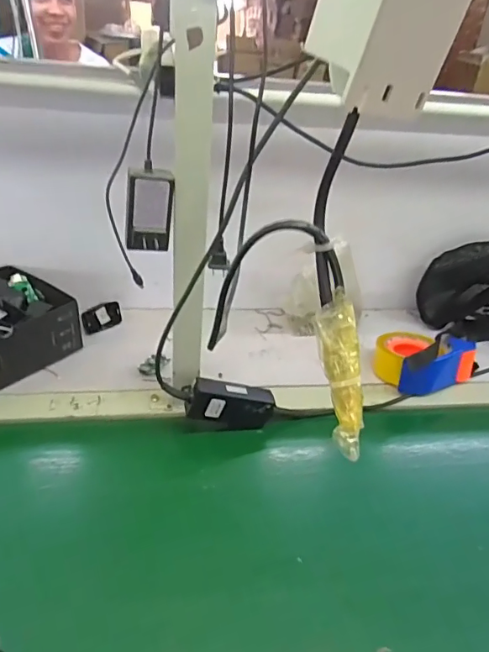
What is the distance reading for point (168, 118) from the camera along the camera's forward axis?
1.639 feet

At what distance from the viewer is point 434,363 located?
0.772 meters

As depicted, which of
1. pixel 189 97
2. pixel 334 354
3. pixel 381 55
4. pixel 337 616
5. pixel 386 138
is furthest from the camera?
pixel 337 616

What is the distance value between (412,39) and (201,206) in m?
0.408

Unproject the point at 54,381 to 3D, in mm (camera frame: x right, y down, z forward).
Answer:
(-282, 81, 729)

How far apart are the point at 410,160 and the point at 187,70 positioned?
11.98 inches

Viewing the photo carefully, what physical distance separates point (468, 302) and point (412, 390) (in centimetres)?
33.9

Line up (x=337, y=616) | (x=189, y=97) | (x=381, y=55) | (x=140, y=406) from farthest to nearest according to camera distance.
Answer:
1. (x=337, y=616)
2. (x=140, y=406)
3. (x=189, y=97)
4. (x=381, y=55)

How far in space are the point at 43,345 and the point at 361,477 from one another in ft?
1.970

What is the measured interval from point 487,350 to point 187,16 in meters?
0.773

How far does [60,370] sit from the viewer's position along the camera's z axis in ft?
2.459

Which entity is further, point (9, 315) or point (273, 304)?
point (273, 304)

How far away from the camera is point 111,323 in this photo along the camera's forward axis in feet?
2.857

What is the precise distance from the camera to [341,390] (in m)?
0.224

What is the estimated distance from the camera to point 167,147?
0.516 meters

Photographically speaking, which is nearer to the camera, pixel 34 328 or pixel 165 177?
pixel 165 177

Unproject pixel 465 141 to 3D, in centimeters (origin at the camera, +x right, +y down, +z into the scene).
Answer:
(26.8, -22.3, 59.6)

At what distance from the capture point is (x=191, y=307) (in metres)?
0.633

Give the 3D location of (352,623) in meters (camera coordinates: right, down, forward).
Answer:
(0.187, 0.515, 0.855)

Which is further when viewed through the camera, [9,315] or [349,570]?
[349,570]

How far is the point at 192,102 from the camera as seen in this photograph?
49.1 cm

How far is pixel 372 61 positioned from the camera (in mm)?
152

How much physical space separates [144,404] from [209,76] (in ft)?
1.420
